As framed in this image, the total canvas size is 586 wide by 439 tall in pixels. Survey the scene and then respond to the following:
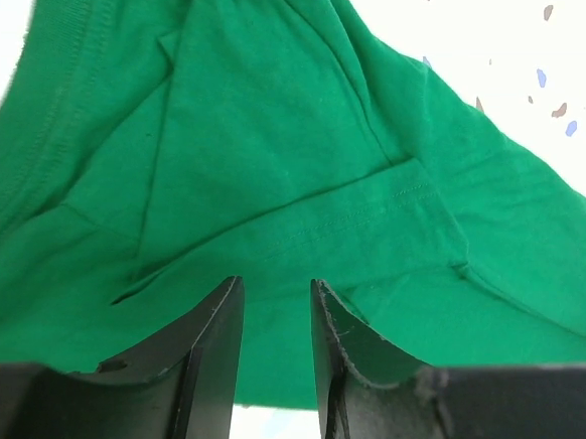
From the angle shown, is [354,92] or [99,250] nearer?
[99,250]

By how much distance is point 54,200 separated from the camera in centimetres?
15.7

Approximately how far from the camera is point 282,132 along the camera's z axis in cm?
19.2

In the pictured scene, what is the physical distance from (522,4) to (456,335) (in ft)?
0.746

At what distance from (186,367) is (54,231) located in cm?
10.9

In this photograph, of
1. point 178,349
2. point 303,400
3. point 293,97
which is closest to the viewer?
point 178,349

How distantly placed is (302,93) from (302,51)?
1.9 centimetres

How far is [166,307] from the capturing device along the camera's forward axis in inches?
7.12

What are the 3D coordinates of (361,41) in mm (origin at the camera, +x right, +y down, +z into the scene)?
(36, -91, 201)

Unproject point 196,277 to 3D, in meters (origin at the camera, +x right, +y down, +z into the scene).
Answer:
(-0.045, 0.027, 0.186)

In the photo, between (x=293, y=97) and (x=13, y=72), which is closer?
(x=13, y=72)

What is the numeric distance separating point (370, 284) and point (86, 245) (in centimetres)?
15.0

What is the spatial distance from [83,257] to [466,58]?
0.238 meters

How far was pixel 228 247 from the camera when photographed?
0.191 meters

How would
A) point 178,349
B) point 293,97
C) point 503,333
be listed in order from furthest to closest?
point 503,333 → point 293,97 → point 178,349

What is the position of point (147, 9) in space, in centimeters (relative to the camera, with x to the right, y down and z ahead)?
(-5.9, -8.5, 15.8)

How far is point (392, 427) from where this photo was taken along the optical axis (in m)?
0.042

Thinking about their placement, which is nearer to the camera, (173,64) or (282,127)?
(173,64)

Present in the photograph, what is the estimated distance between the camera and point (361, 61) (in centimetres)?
20.5

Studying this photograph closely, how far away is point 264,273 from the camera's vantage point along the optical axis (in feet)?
0.659

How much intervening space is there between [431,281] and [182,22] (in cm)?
20.6

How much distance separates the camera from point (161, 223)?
17.5 cm

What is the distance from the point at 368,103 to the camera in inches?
8.30
